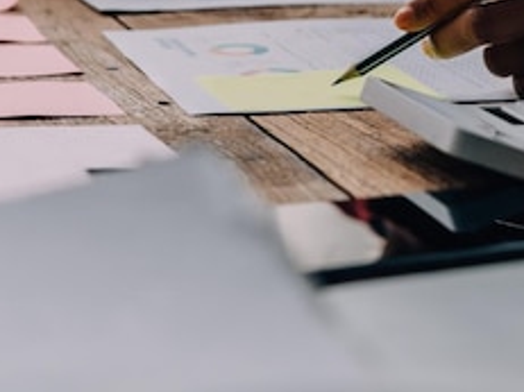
Is the yellow sticky note at x=296, y=89 nearer the camera than the black smartphone at x=434, y=229, or is it the reverse? Answer: Pretty sure it's the black smartphone.
Between the spot at x=162, y=234 and the spot at x=420, y=114, which is further from where the shot was taken? Answer: I think the spot at x=420, y=114.
Quick check: how far is the yellow sticky note at x=296, y=89 from the spot at x=100, y=220 (mm)? Answer: roughly 341 millimeters
Kindly provide the distance between the black smartphone at x=434, y=229 and the pink sticky note at x=23, y=100. (in mm) Answer: It comes to 248 millimeters.
Which is closest to the camera between the pink sticky note at x=23, y=100 and the spot at x=134, y=243? Answer: Going with the spot at x=134, y=243.
Say the depth of the spot at x=100, y=220. (in mm) Answer: 770 millimeters or so.
